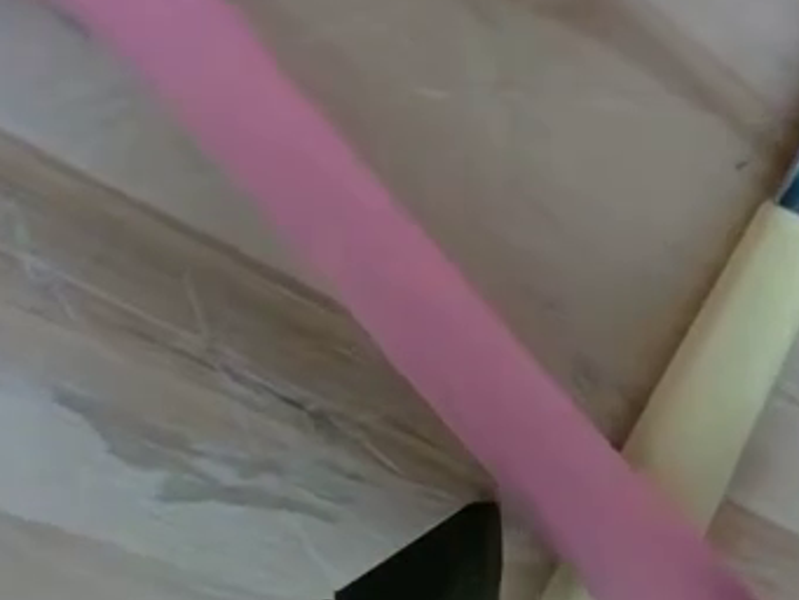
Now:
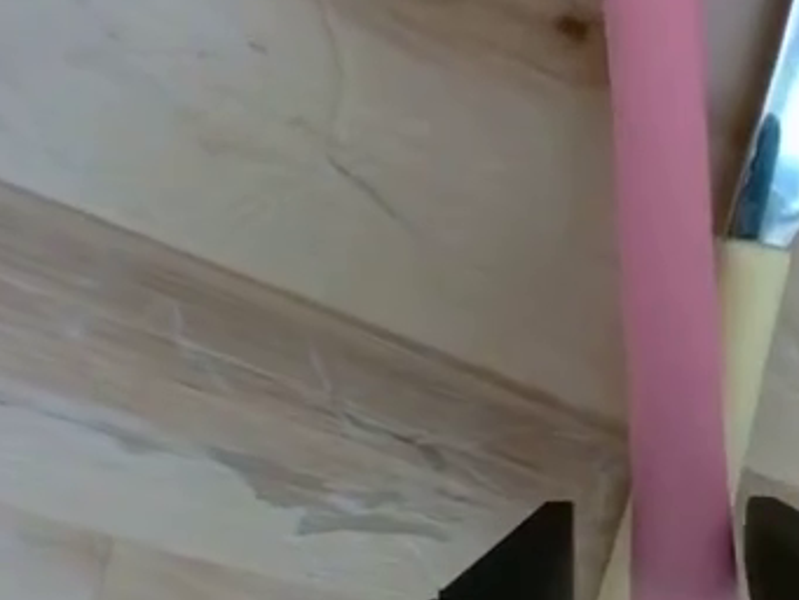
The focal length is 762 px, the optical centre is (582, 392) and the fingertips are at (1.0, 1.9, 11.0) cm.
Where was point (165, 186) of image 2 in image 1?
[10, 61]
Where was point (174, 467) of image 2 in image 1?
[6, 408]
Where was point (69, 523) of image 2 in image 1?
out of view
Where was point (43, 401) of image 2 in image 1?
out of view
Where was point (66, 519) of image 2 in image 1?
out of view
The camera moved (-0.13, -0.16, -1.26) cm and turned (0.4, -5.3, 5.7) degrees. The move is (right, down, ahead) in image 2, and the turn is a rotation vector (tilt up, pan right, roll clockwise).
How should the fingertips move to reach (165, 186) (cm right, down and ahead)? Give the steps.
Same point in image 1: (10, 61)
Lens distortion: small
Without the rotation = (10, 61) rotated by (-0.4, 5.3, -5.7) degrees = (88, 139)
Shift in x = 88 - 165 = -77 px
Pixels from centre = 88 - 582 = -494 px
Depth = (focal length · move right - pixels from centre · move ahead) / shift = (762 · (-0.13) - (-494) · (-1.26)) / (-77) = (-99.06 - 622.44) / (-77) = -721.5 / (-77) = 9.4 cm
Right of the camera = (x - centre x) · depth / focal length = (165 - 582) · 9.4 / 762 = -5.1 cm
Down from the camera = (y - centre y) · depth / focal length = (186 - 392) · 9.4 / 762 = -2.5 cm
From the fingertips = (right, down, depth) - fingertips = (-5.1, -2.5, 9.4) - (1.0, 1.9, 11.0) = (-6.1, -4.4, -1.6) cm
Would closing now pinch that exact spot? no
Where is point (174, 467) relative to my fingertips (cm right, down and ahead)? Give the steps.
Same point in image 1: (6, 408)
Lens distortion: small
Without the rotation = (6, 408) rotated by (-0.4, 5.3, -5.7) degrees = (114, 462)
Shift in x = 114 - 174 = -60 px
Pixels from centre = 114 - 582 = -468 px
Depth = (focal length · move right - pixels from centre · move ahead) / shift = (762 · (-0.13) - (-468) · (-1.26)) / (-60) = (-99.06 - 589.68) / (-60) = -688.74 / (-60) = 11.5 cm
Right of the camera = (x - centre x) · depth / focal length = (174 - 582) · 11.5 / 762 = -6.2 cm
Down from the camera = (y - centre y) · depth / focal length = (467 - 392) · 11.5 / 762 = 1.1 cm
From the fingertips = (right, down, depth) - fingertips = (-6.2, 1.1, 11.5) - (1.0, 1.9, 11.0) = (-7.2, -0.8, 0.5) cm
Would closing now pinch that exact spot? no
